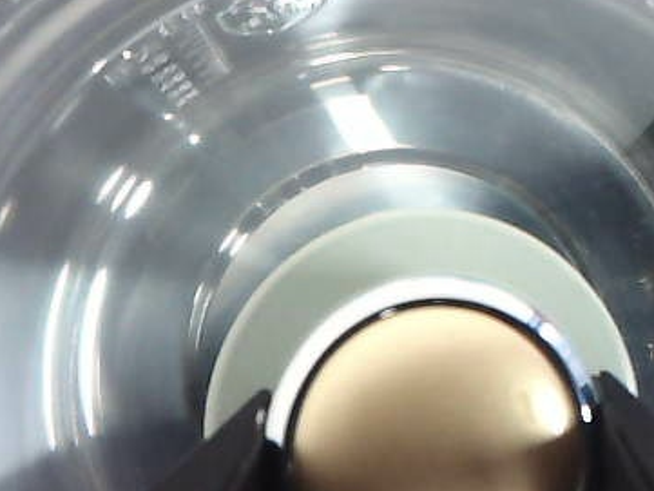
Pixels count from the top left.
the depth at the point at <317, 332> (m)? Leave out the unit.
0.112

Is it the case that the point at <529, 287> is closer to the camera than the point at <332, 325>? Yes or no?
No

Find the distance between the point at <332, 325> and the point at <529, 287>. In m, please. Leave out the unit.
0.039

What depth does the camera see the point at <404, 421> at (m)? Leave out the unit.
0.108

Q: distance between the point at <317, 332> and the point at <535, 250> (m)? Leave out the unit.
0.046

